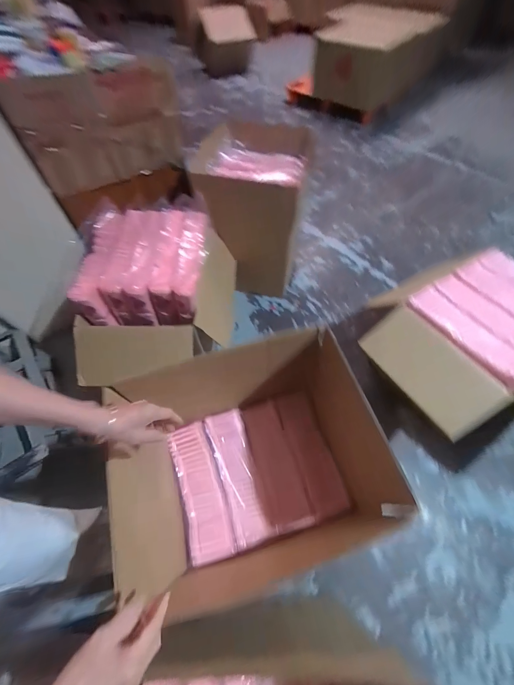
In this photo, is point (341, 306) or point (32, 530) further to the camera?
point (341, 306)

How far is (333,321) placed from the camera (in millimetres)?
1423

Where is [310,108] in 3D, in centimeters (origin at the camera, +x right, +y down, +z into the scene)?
(43.3, -189.5, 227.5)

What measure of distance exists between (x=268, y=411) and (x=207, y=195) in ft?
2.80

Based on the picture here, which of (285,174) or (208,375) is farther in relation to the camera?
(285,174)

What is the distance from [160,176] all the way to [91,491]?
1.27 metres

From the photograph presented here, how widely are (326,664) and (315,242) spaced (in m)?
1.78

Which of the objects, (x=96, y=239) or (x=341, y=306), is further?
(x=341, y=306)

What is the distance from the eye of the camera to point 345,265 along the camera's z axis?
1499mm

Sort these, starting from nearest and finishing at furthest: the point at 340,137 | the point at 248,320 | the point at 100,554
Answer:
the point at 100,554, the point at 248,320, the point at 340,137

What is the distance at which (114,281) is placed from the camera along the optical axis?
0.90 metres

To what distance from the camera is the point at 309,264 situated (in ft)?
5.19

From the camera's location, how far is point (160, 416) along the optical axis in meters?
0.47

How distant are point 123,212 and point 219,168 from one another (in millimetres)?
438

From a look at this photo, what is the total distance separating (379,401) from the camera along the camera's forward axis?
116.3 cm

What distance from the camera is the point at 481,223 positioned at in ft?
5.81

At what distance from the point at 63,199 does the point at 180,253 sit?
449mm

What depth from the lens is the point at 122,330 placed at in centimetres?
91.6

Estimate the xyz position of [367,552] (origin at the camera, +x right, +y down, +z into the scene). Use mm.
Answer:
(359, 679, 909)

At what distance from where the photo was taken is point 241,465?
2.925 feet

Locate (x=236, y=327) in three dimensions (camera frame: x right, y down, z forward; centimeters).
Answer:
(-10.7, -7.6, 146.1)

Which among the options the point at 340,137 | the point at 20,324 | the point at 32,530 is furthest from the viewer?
the point at 340,137

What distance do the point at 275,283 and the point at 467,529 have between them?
4.057 ft
